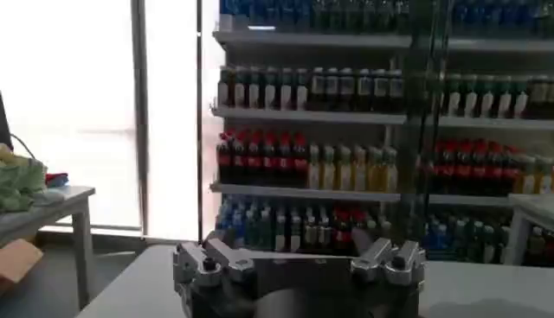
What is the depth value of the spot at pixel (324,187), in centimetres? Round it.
approx. 134 cm
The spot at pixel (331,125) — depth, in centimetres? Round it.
approx. 163 cm
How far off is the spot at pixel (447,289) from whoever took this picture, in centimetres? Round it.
approx. 50 cm
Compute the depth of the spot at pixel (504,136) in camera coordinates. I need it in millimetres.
approx. 1606 mm
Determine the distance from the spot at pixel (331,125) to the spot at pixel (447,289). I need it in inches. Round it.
approx. 48 in
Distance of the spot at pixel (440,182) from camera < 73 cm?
no
